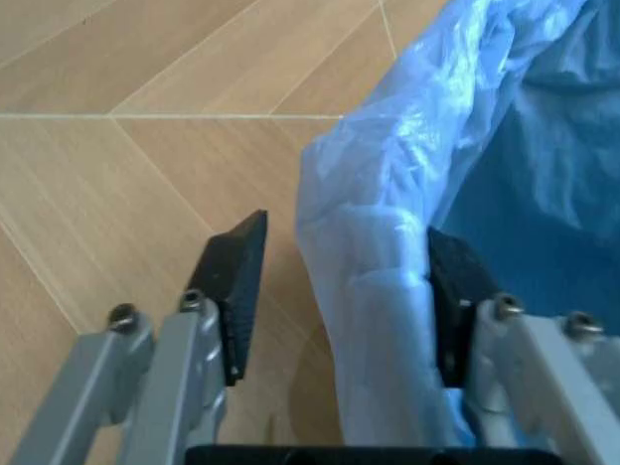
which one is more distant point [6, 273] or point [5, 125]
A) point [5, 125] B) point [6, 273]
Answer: A)
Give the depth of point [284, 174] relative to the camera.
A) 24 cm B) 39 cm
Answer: B)
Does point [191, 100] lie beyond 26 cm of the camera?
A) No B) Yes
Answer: B)
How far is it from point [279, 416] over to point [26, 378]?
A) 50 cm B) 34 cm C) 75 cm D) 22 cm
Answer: D)
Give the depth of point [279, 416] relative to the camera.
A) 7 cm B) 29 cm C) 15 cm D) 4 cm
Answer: B)
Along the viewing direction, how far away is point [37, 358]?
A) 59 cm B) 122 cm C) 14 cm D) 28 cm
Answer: D)
